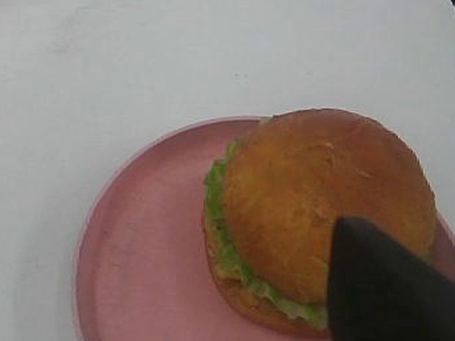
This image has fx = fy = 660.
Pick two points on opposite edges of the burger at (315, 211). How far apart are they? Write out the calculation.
Real span ≈ 11.7 cm
Edge pixels: (216, 283), (406, 146)
Span in the image = √((406 − 216)² + (283 − 146)²) = 234 px
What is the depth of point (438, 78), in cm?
48.4
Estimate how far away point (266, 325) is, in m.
0.344
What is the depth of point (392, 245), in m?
0.106
